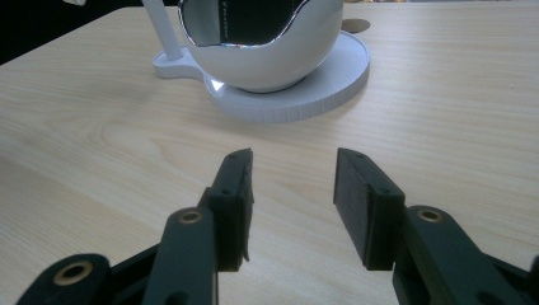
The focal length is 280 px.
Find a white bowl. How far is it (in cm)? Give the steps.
Pixel: (257, 66)
Endpoints: (187, 46), (332, 46)
Apparent span = 332 - 187 = 145 px
Physical span: about 11.2 cm
Distance = focal length * physical span / apparent span = 280 * 11.2 / 145 = 21.6 cm
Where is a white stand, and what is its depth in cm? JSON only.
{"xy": [333, 83], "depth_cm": 23.8}
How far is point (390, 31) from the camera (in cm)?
32.3
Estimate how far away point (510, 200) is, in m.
0.149
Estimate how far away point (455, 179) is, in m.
0.165
